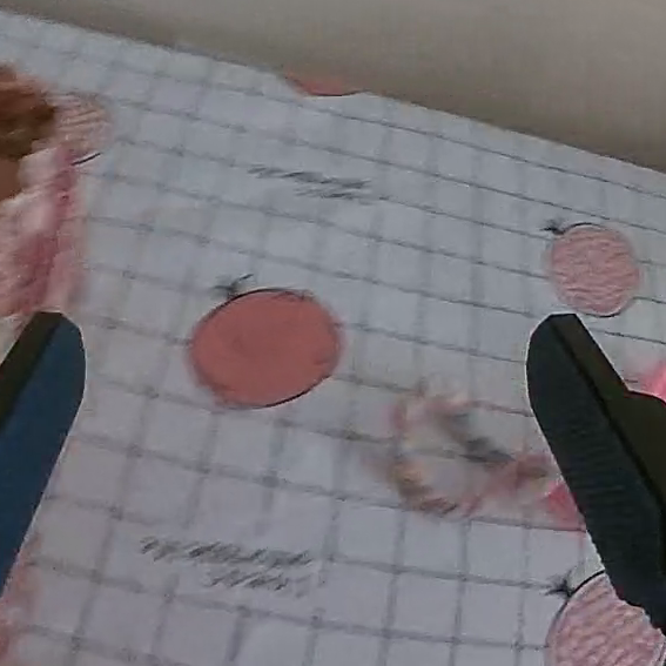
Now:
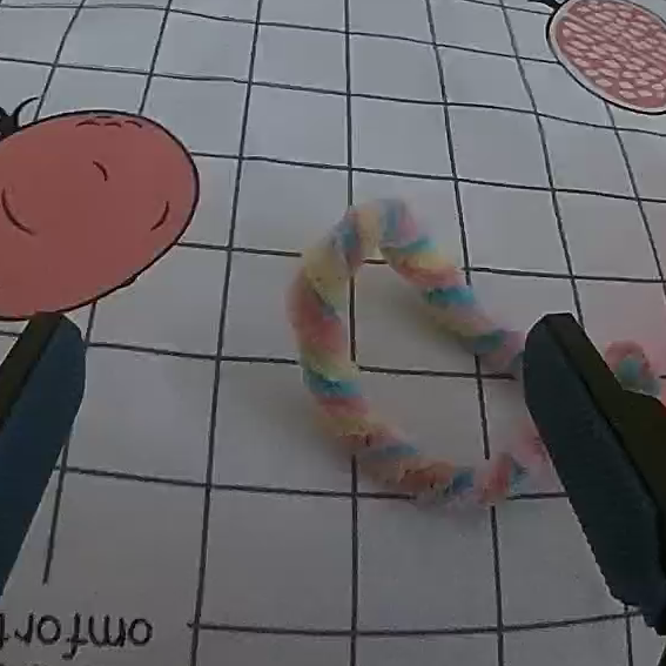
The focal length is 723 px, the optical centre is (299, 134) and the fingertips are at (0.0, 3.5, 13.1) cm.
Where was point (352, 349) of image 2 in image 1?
[415, 439]
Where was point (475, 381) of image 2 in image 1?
[469, 460]
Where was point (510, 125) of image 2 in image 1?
[512, 321]
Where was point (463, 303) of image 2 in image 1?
[470, 423]
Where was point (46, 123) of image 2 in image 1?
[254, 294]
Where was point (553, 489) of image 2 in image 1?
[499, 517]
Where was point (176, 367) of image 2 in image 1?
[326, 440]
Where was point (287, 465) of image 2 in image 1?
[372, 488]
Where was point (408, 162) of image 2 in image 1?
[452, 340]
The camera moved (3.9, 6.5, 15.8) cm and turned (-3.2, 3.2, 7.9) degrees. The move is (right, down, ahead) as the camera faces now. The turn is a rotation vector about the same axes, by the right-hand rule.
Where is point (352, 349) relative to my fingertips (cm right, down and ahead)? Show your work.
Match in image 1: (415, 439)
Lens distortion: too large to triangulate
Depth by eye ~ 15.4 cm
Right of the camera = (x - centre x) * depth / focal length = (352 - 299) * 15.4 / 723 = 1.1 cm
Down from the camera = (y - centre y) * depth / focal length = (349 - 134) * 15.4 / 723 = 4.6 cm
From the fingertips = (right, down, depth) - fingertips = (1.1, 4.6, 15.4) - (0.0, 3.5, 13.1) = (1.1, 1.1, 2.3) cm
If I closed now, would that point be between the fingertips? no
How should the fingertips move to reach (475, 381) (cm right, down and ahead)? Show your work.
Match in image 1: (469, 460)
Lens distortion: too large to triangulate
Depth by eye ~ 15.2 cm
Right of the camera ~ 3.9 cm
Down from the camera ~ 5.5 cm
From the fingertips = (right, down, depth) - fingertips = (3.9, 5.5, 15.2) - (0.0, 3.5, 13.1) = (3.9, 2.0, 2.1) cm
If I closed now, would that point be between the fingertips? no
